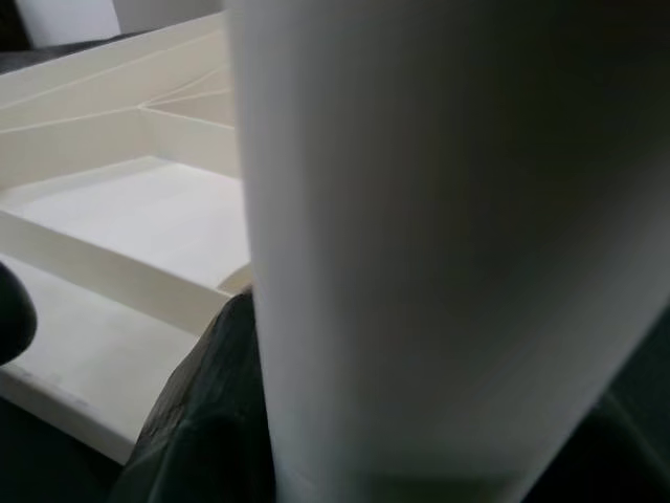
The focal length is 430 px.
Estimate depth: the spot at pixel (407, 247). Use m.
about 0.049 m

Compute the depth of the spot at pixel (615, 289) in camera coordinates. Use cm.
about 5.8 cm

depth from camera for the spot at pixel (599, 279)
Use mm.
about 55 mm

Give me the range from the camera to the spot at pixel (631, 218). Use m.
about 0.050 m

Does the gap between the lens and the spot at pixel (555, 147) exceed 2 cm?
yes

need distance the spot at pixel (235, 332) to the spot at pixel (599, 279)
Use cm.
about 5.2 cm

